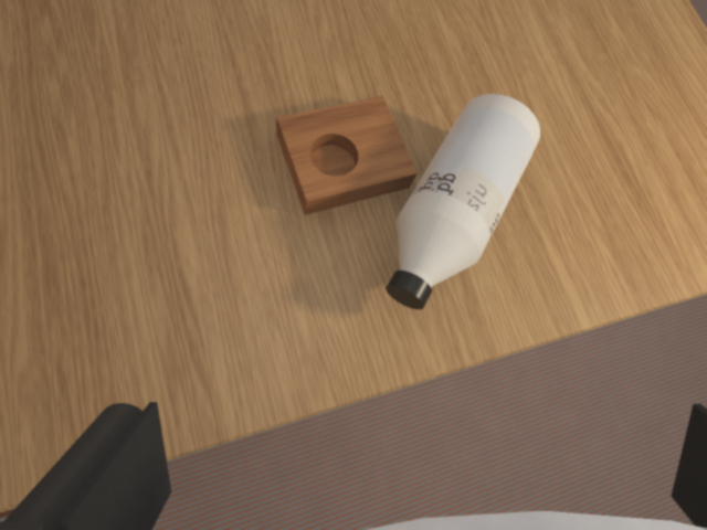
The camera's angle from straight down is 21°.
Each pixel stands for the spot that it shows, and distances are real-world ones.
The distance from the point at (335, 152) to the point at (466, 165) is 11.1 cm.
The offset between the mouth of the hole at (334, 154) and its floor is 1.6 cm.
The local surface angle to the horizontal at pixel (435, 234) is 33°.
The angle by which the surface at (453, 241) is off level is 34°.
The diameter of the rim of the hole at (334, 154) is 3.8 cm.
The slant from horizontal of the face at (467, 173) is 12°.
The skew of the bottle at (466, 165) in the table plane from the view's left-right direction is 60°.
